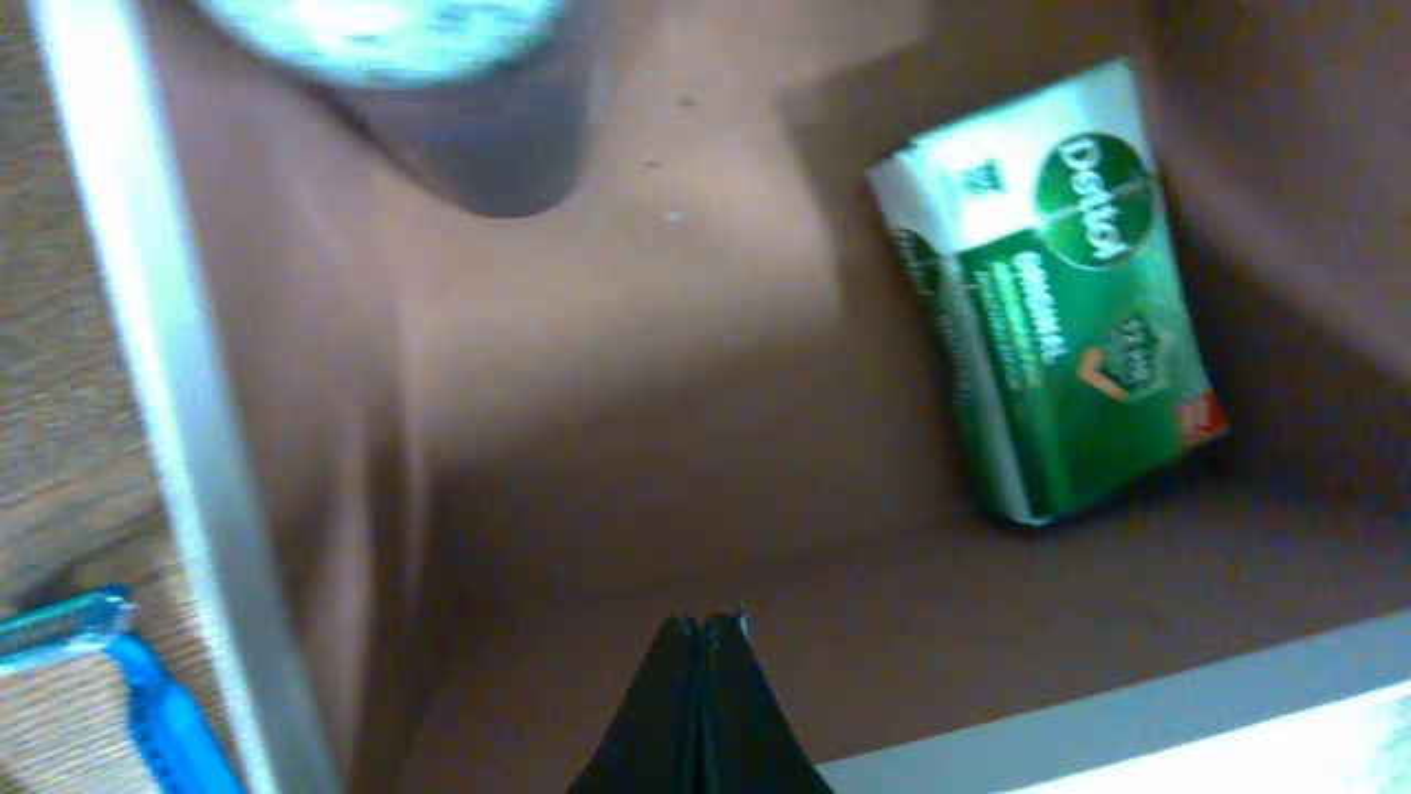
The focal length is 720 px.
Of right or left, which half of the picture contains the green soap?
Right.
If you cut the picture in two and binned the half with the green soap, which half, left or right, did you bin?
Right.
